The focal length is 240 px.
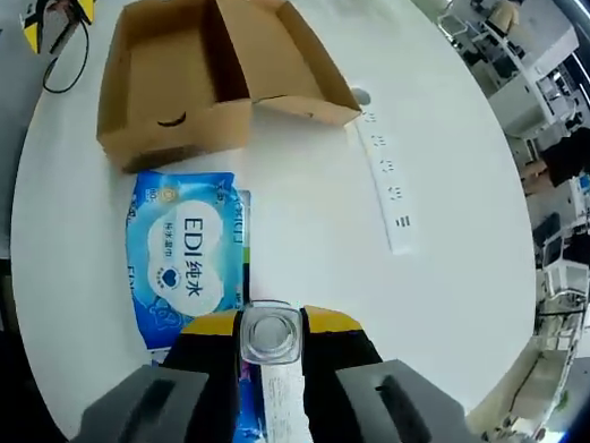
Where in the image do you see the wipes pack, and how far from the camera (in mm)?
(186,254), 202 mm

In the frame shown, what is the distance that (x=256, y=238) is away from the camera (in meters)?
0.26

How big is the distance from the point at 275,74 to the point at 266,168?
0.12 m

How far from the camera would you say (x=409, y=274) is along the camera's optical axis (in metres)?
0.30

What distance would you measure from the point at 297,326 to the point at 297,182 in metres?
0.20

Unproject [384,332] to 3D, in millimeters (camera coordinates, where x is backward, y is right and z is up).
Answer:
(-276, 121, -147)

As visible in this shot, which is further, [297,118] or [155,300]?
[297,118]

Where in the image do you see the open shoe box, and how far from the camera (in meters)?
[205,67], 0.285 meters

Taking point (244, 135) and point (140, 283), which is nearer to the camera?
point (140, 283)

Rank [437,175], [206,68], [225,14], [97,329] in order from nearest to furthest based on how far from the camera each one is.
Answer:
[97,329] → [225,14] → [206,68] → [437,175]

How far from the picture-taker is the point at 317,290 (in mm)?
266

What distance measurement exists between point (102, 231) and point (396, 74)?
0.57m

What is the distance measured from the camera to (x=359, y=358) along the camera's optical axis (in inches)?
2.66

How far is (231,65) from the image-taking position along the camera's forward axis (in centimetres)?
22.5

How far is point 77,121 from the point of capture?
22.1cm

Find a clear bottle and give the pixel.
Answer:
(272,334)

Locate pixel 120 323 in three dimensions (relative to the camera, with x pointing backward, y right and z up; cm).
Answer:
(-19.9, -19.3, -12.2)

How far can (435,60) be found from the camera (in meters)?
0.47

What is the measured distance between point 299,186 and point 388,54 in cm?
40.6

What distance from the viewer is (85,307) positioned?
188mm
